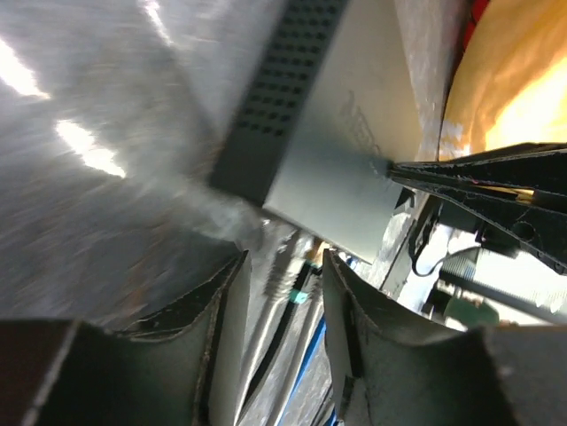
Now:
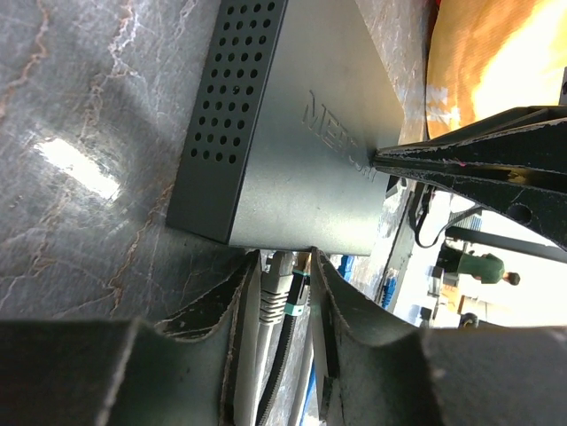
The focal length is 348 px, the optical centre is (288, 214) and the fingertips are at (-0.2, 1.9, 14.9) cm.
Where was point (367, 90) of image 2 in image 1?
[395, 105]
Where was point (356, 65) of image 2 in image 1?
[389, 79]
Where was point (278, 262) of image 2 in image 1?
[293, 244]
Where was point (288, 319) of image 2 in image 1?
[290, 306]
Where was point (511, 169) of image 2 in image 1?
[519, 192]
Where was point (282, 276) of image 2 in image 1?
[295, 257]
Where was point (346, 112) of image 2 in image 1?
[375, 119]
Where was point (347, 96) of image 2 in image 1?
[379, 105]
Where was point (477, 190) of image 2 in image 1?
[487, 206]
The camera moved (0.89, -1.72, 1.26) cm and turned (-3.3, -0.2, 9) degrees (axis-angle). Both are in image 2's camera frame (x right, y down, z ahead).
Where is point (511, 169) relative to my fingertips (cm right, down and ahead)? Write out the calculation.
Same point in image 1: (519, 192)
Lens distortion: small
Corrected for the turn = (519, 192) rotated by (3.3, 0.2, -9) degrees = (515, 135)
Shift in y = 135 − 169 = -34 px
Pixels from centre = 135 − 214 = -79 px
Depth = (focal length × move down − pixels from centre × move ahead) ÷ shift = (348 × (-1.72) − (-79) × 1.26) ÷ (-34) = (-598.56 − (-99.54)) ÷ (-34) = -499.02 ÷ (-34) = 14.7 cm
Right of the camera = (x − centre x) × depth ÷ focal length = (511 − 288) × 14.7 ÷ 348 = 9.4 cm
Down from the camera = (y − centre y) × depth ÷ focal length = (169 − 214) × 14.7 ÷ 348 = -1.9 cm
Offset = (right, down, depth) − fingertips = (9.4, -1.9, 14.7) − (-0.2, 1.9, 14.9) = (9.6, -3.8, -0.2) cm
Between the fingers? no
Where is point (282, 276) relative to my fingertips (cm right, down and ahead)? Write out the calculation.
Same point in image 1: (295, 257)
Lens distortion: small
Corrected for the turn = (295, 257) rotated by (3.3, 0.2, -9) degrees = (301, 235)
Shift in y = 235 − 276 = -41 px
Pixels from centre = 235 − 214 = 21 px
Depth = (focal length × move down − pixels from centre × move ahead) ÷ shift = (348 × (-1.72) − 21 × 1.26) ÷ (-41) = (-598.56 − 26.46) ÷ (-41) = -625.02 ÷ (-41) = 15.2 cm
Right of the camera = (x − centre x) × depth ÷ focal length = (282 − 288) × 15.2 ÷ 348 = -0.3 cm
Down from the camera = (y − centre y) × depth ÷ focal length = (276 − 214) × 15.2 ÷ 348 = 2.7 cm
Offset = (right, down, depth) − fingertips = (-0.3, 2.7, 15.2) − (-0.2, 1.9, 14.9) = (-0.1, 0.8, 0.3) cm
Between the fingers? yes
